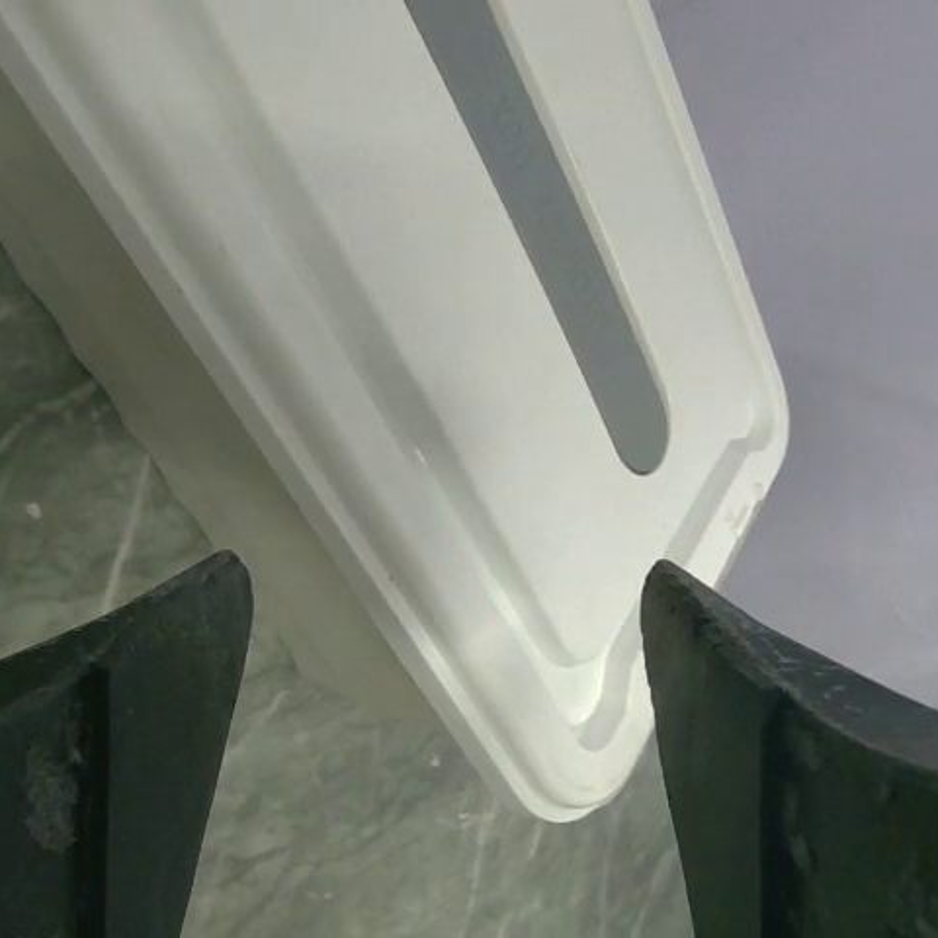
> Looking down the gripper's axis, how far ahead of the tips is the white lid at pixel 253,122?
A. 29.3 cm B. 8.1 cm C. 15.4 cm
B.
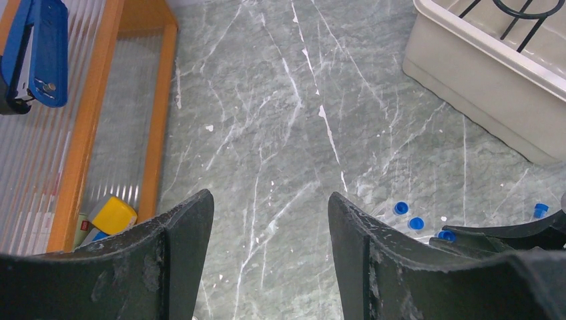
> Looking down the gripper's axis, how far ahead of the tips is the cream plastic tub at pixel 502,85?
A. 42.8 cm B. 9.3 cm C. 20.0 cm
C.
